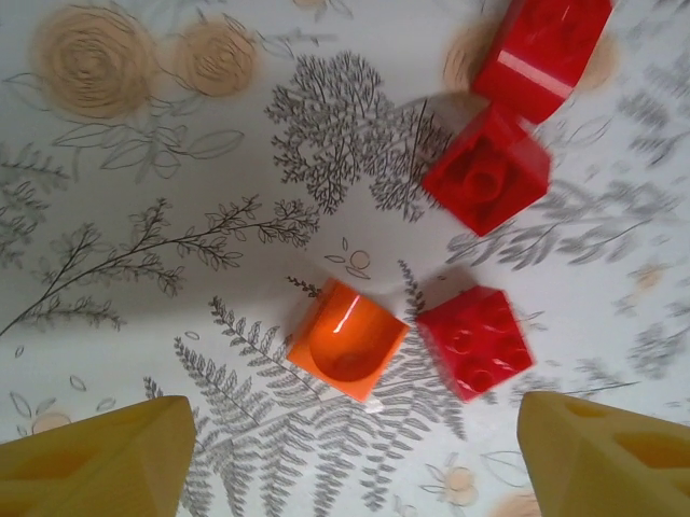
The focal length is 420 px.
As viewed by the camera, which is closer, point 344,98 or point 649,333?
point 344,98

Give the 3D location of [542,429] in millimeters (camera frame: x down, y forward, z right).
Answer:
(34, 83, 39)

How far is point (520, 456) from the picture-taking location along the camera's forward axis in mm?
176

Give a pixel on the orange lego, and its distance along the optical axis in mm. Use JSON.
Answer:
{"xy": [347, 341], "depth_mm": 150}

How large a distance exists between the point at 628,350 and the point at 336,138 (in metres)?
0.15

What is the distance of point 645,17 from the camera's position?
6.96 inches

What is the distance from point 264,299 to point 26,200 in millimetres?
88

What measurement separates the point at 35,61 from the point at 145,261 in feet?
0.25

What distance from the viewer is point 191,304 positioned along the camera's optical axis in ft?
0.50

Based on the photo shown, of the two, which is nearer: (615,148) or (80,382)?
(80,382)

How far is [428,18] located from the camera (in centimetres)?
16.3

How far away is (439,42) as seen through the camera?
0.16m

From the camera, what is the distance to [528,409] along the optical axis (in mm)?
89

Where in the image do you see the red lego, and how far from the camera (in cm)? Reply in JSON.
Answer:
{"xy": [475, 340], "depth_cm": 14.9}

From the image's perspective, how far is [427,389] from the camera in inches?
6.63

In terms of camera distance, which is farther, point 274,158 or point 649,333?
point 649,333

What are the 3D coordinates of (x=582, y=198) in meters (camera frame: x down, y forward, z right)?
(-0.025, 0.176, 0.099)

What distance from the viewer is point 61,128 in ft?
0.47

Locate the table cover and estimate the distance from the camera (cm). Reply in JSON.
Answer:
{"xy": [162, 162], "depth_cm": 15.0}

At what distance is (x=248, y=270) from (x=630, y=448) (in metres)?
0.12
